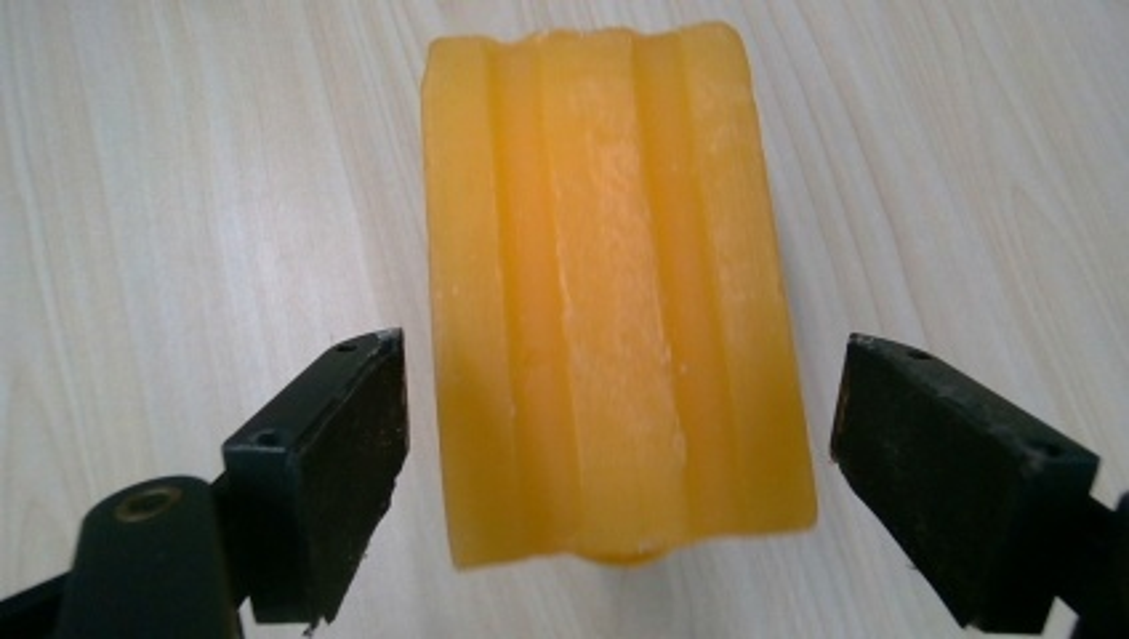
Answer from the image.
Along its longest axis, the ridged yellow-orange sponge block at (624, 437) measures 10.6 centimetres.
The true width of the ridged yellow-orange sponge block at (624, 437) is 6.9 centimetres.
